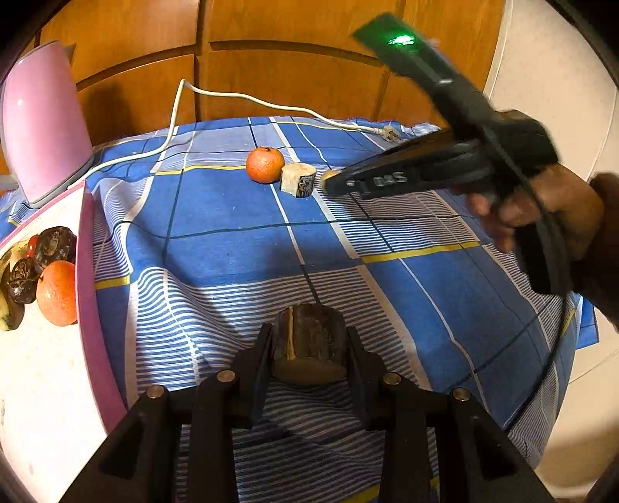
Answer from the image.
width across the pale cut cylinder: 0.031m
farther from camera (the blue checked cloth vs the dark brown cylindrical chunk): the blue checked cloth
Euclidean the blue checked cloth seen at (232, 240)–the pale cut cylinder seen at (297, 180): 0.082m
